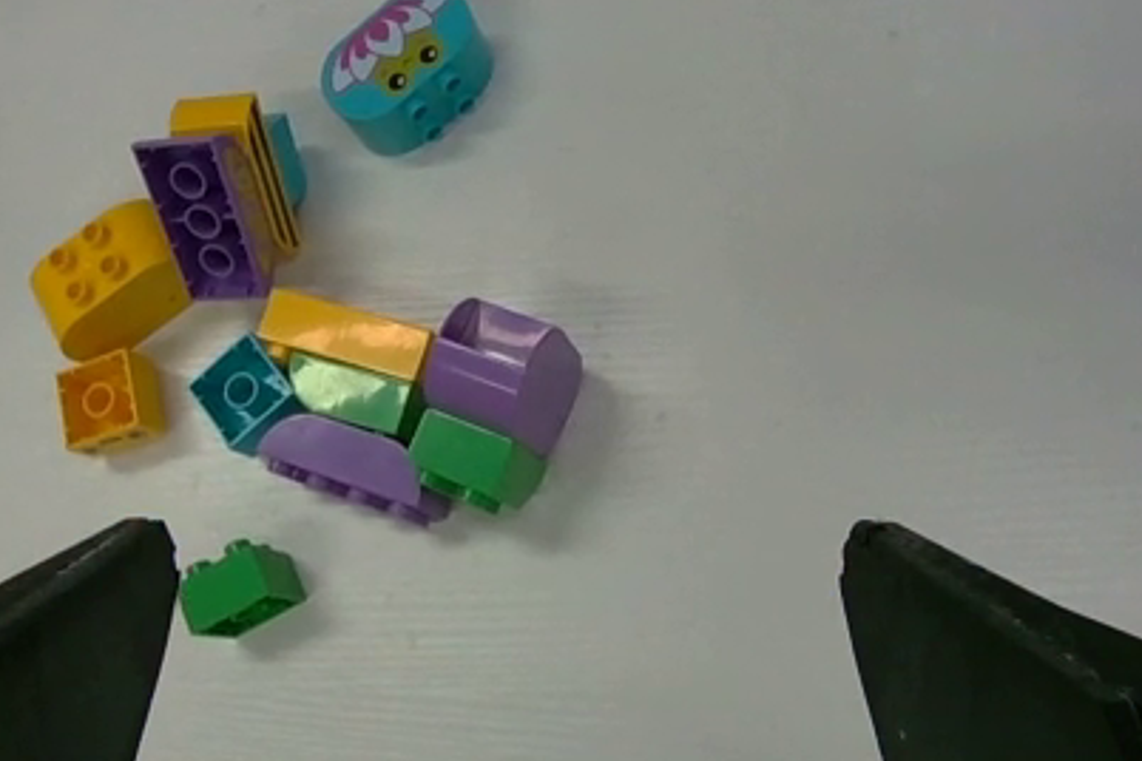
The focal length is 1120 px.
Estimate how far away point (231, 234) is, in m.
0.402
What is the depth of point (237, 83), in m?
0.464
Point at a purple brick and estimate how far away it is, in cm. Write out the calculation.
Pixel: (501, 370)
Endpoints: (482, 424), (528, 319)
Size in pixels = √((528 - 482)² + (424 - 319)²) = 115 px
Physical size ≈ 3.6 cm
Distance = focal length · physical size / size in pixels = 1120 · 3.6 / 115 = 35.1 cm
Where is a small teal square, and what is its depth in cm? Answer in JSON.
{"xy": [242, 390], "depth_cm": 41.0}
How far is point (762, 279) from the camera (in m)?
0.387
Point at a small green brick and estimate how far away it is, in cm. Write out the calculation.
Pixel: (464, 461)
Endpoints: (461, 499), (488, 433)
Size in pixels = √((488 - 461)² + (499 - 433)²) = 71 px
Physical size ≈ 2.3 cm
Distance = focal length · physical size / size in pixels = 1120 · 2.3 / 71 = 36.3 cm
